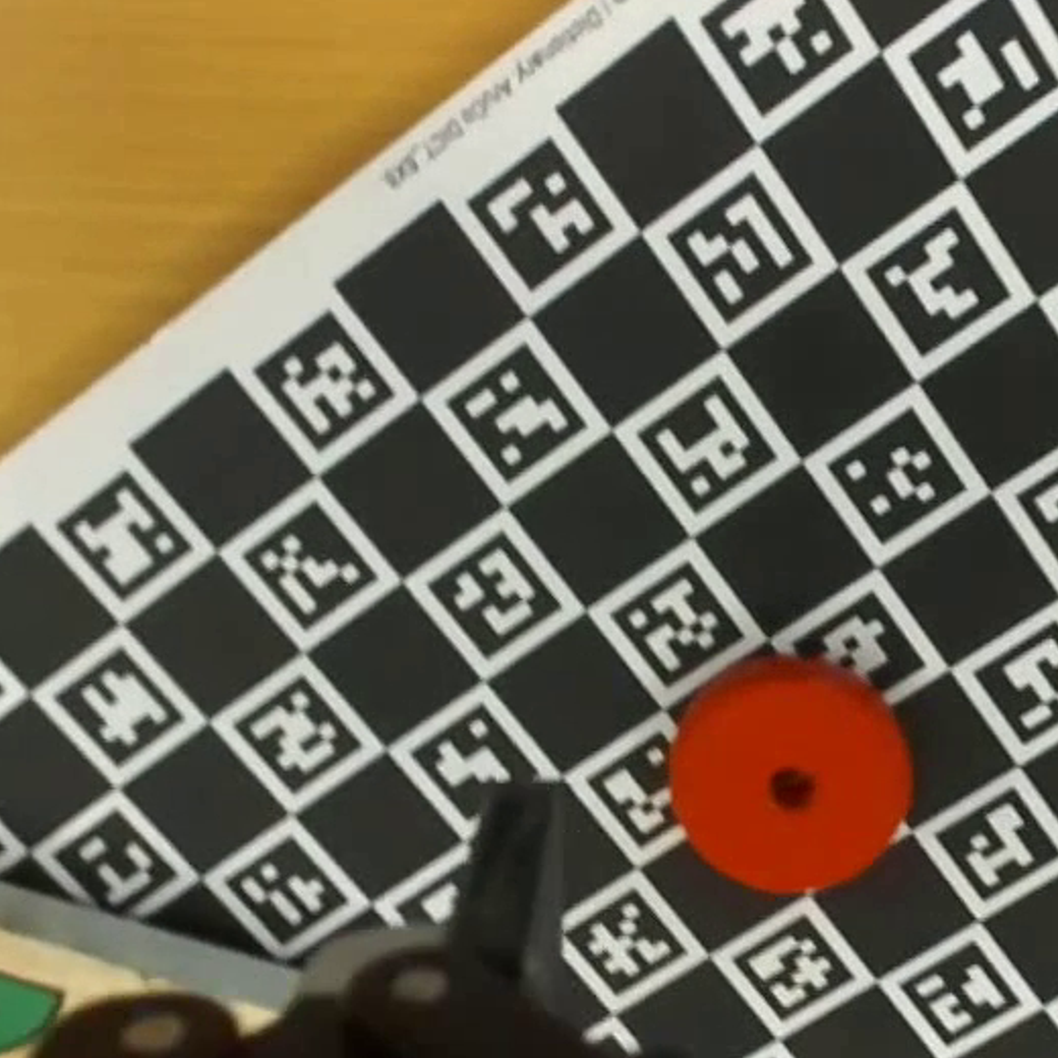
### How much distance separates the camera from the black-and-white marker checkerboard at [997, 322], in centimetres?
About 21 cm.

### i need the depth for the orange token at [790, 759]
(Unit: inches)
About 9 in.

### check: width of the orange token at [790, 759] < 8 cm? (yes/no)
Yes.

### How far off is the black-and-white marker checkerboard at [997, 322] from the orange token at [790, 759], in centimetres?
About 7 cm.

